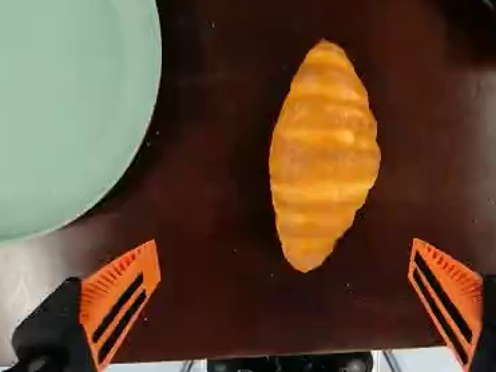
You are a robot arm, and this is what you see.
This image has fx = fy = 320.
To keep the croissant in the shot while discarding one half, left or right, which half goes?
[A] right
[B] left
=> B
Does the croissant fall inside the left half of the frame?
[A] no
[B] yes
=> A
